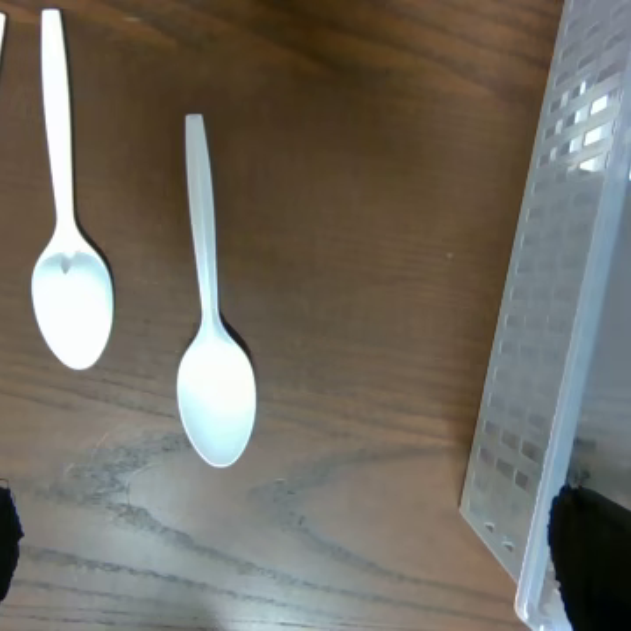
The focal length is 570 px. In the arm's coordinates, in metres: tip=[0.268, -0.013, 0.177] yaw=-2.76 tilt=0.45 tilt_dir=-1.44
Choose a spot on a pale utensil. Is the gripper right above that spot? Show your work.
Pale utensil: at (216, 391)
Where the gripper would land: (231, 377)
Gap right in the image ≈ -0.008 m
Gap up in the image ≈ -0.006 m
Image right, in the arm's axes = (cos(yaw), sin(yaw)) = (cos(-2.76), sin(-2.76)) = (-0.928, -0.372)
Image up, in the arm's axes = (-sin(yaw), cos(yaw)) = (0.372, -0.928)
Move = gap right * image right + gap up * image up = -0.008 * (-0.928, -0.372) + (-0.006) * (0.372, -0.928) = (0.005, 0.009) m
New position = tip + move = (0.268, -0.013) + (0.005, 0.009) = (0.273, -0.004) m
Length of the move = sqrt(0.005^2 + 0.009^2) = 0.010 m
Lined up (within 0.02 m)? 0.010 < 0.02, so yes
